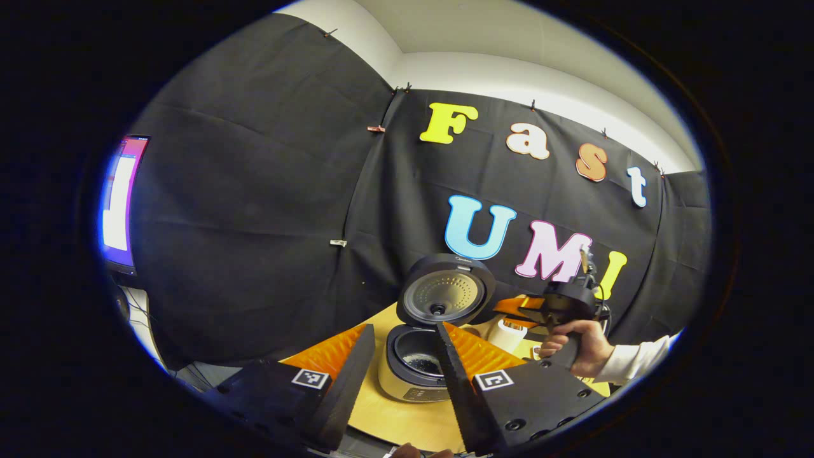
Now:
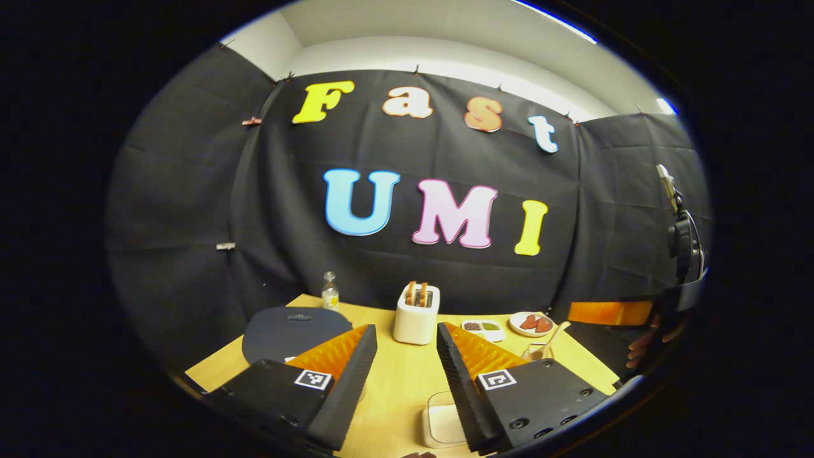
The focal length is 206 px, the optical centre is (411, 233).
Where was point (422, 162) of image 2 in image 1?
[536, 203]
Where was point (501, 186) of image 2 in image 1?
[596, 235]
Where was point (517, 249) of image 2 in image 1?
[594, 293]
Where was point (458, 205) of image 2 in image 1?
[559, 247]
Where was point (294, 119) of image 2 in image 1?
[421, 137]
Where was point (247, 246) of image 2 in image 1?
[357, 246]
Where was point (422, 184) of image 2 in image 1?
[534, 224]
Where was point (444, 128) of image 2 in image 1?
[558, 173]
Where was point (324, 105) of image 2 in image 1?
[451, 129]
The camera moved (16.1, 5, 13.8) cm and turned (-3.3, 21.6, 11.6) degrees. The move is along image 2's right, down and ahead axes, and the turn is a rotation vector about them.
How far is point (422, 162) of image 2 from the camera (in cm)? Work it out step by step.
In image 1: (536, 203)
Lens distortion: too large to triangulate
Estimated depth ≈ 84.8 cm
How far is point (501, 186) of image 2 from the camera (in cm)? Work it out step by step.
In image 1: (596, 235)
Lens distortion: too large to triangulate
Estimated depth ≈ 85.5 cm
